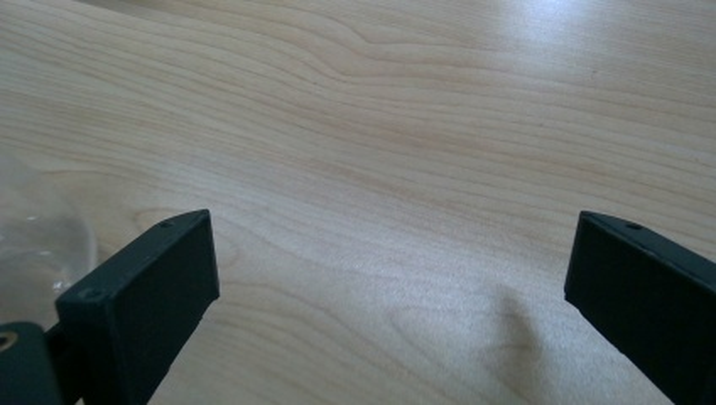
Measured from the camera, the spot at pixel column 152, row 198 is 138 millimeters away.
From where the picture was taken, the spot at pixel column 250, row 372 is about 106 millimeters away.
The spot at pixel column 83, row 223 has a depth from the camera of 133 millimeters.
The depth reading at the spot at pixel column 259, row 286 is 119 millimeters.
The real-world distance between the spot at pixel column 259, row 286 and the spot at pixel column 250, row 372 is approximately 26 millimeters.
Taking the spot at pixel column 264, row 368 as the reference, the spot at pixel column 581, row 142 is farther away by 35 millimeters.
